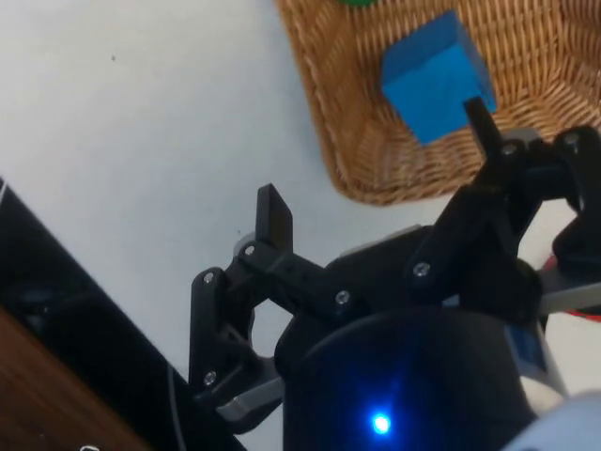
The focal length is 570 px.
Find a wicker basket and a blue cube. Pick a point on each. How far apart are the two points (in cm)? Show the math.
Wicker basket: pixel (329, 104), depth ≈ 35.4 cm
Blue cube: pixel (437, 76), depth ≈ 32.6 cm
Offset across the image ≈ 6.1 cm
Depth offset = 35.4 − 32.6 = 2.8 cm
Straight-line distance = √(offset across the image² + depth offset²) = √(6.1² + 2.8²) = 6.7 cm
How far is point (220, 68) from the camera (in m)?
0.415
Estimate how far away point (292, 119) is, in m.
0.438
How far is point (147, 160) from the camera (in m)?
0.482
